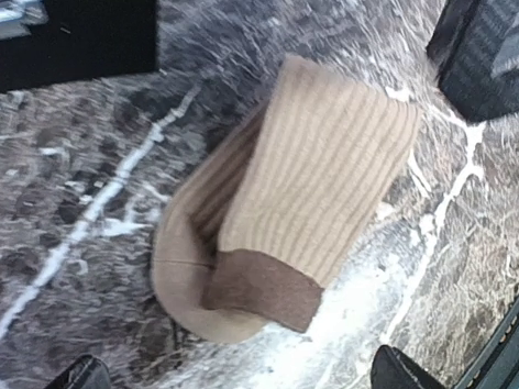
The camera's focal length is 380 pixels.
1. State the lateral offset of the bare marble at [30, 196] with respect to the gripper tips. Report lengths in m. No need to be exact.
Around 0.11 metres left.
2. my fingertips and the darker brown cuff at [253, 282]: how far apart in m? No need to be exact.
0.08 metres away.
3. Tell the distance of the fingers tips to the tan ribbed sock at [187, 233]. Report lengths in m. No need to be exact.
About 0.10 metres.
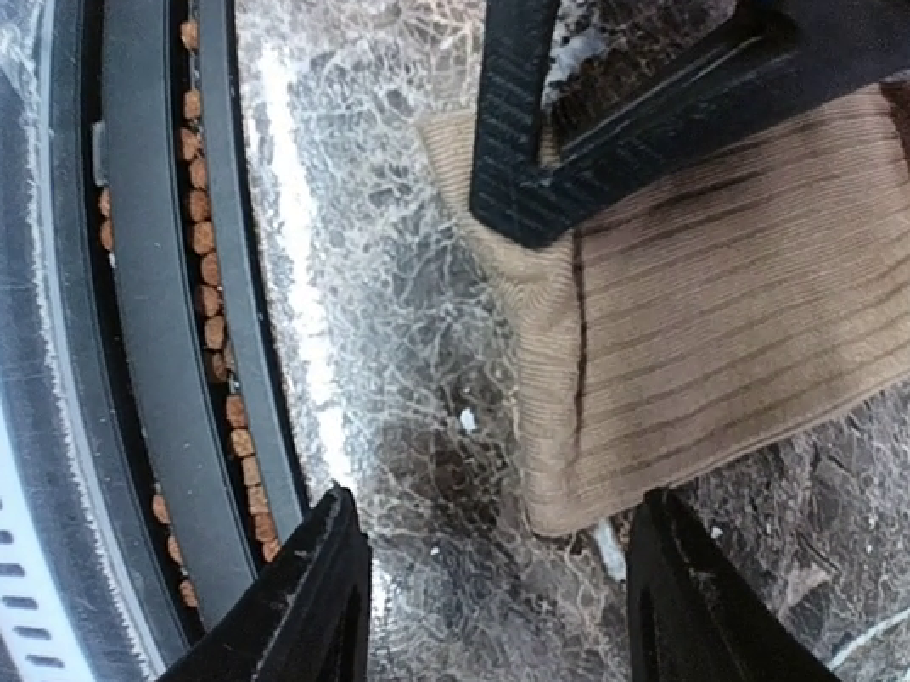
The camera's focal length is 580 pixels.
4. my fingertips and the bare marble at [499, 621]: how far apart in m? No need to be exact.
0.07 metres away.
